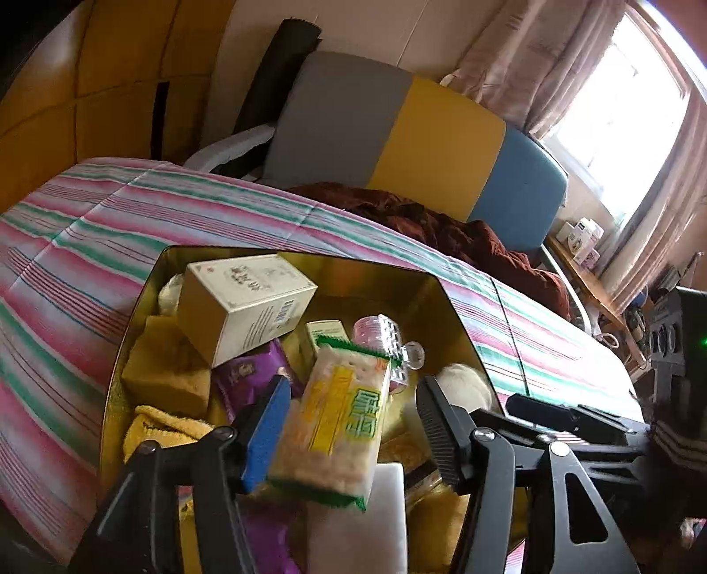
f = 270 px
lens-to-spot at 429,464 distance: 16.3 centimeters
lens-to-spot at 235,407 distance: 15.1 centimeters
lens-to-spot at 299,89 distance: 65.2 centimeters
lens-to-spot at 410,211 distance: 61.3 centimeters
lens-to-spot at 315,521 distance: 11.2 centimeters
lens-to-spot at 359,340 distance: 22.1 centimeters
